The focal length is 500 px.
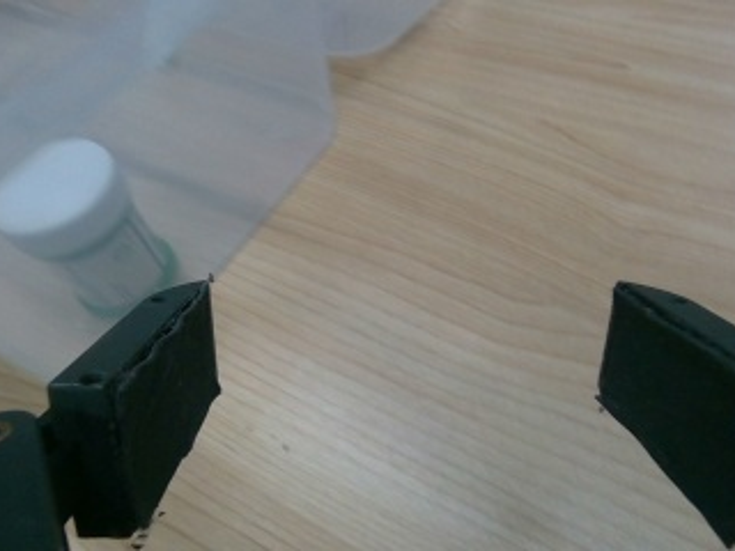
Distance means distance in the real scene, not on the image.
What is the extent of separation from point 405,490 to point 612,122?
0.19 meters

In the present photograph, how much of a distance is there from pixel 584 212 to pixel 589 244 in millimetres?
16

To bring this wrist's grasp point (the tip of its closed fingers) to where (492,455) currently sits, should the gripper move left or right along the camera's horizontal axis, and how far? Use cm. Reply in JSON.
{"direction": "right", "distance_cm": 3.0}

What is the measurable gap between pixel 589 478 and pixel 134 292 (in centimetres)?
16.0

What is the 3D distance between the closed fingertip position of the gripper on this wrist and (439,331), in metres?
0.07

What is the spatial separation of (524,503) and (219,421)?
0.325 feet

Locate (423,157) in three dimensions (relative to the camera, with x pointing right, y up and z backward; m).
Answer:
(0.026, 0.054, -0.229)

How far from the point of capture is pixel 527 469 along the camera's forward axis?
5.93 inches

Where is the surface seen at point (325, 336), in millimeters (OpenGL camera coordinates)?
(-15, -22, -180)

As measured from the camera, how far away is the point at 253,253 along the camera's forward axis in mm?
204

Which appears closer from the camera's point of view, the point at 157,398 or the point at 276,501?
the point at 157,398

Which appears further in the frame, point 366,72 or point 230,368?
point 366,72

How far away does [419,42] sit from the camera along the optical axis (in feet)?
0.92

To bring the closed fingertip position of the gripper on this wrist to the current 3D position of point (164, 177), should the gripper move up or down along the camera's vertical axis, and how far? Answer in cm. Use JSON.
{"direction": "up", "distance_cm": 3.9}

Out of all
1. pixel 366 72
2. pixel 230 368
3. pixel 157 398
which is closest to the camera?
pixel 157 398

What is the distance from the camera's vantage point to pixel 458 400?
0.16m

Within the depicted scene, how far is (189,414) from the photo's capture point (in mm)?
86

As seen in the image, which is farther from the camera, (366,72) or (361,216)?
(366,72)

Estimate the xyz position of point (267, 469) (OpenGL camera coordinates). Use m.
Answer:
(-0.031, -0.061, -0.156)

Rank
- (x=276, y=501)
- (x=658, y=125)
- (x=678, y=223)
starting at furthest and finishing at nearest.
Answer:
1. (x=658, y=125)
2. (x=678, y=223)
3. (x=276, y=501)

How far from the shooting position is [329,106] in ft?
0.74

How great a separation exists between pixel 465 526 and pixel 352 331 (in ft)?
0.24

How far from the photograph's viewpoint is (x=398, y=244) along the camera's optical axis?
0.20 metres

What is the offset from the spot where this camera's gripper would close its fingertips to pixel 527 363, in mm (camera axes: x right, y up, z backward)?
(46, -23, -57)

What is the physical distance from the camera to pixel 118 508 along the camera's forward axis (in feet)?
0.22

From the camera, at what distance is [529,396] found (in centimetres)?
16.3

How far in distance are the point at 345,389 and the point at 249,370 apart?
35mm
